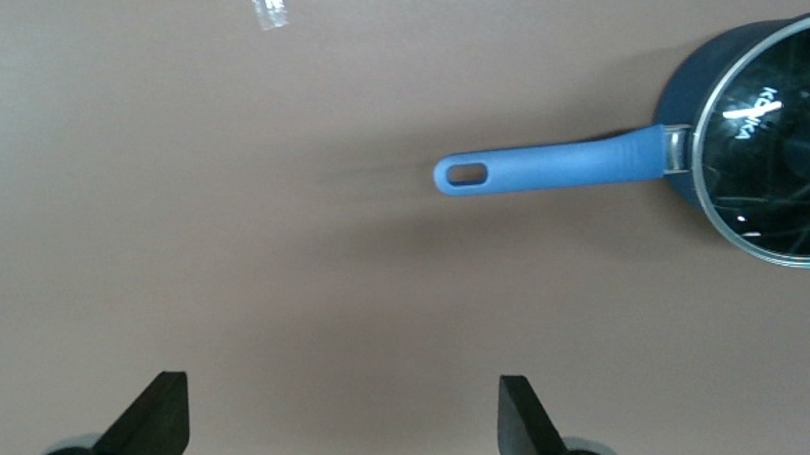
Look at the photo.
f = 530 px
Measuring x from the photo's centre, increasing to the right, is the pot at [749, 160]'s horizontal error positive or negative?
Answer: positive
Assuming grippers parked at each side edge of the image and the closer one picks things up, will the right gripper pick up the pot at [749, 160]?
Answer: yes
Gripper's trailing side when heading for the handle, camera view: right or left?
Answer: left
